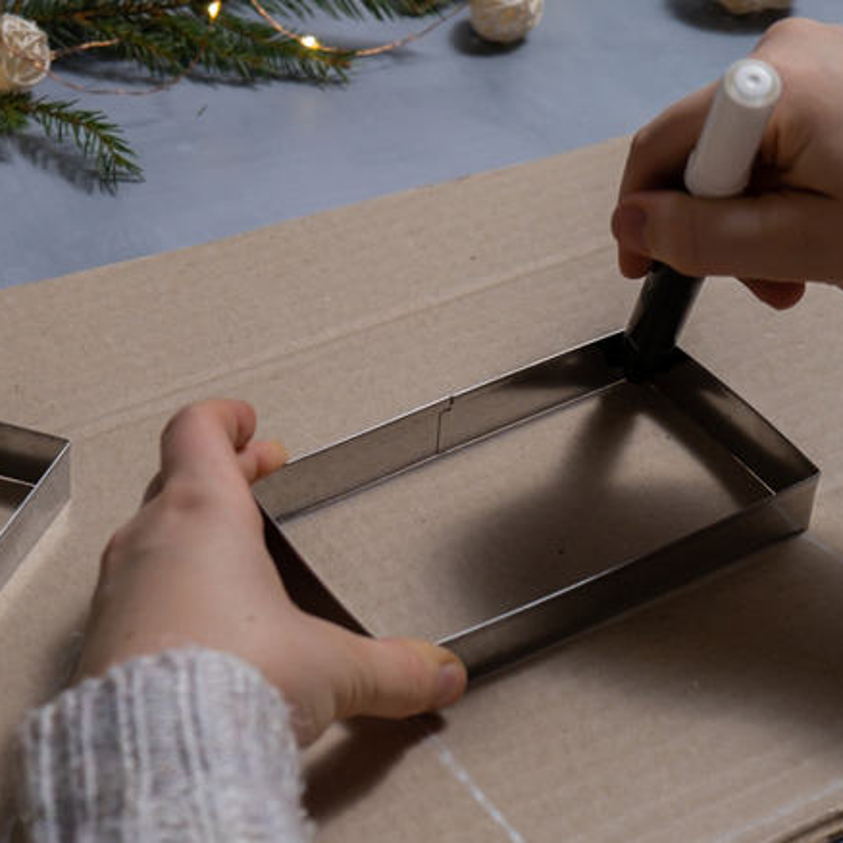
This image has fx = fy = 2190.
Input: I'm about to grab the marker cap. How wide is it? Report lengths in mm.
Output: 19 millimetres
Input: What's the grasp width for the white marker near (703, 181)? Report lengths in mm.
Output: 18 millimetres
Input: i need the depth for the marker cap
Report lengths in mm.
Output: 680 millimetres
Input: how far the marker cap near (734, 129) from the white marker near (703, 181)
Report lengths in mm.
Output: 28 millimetres
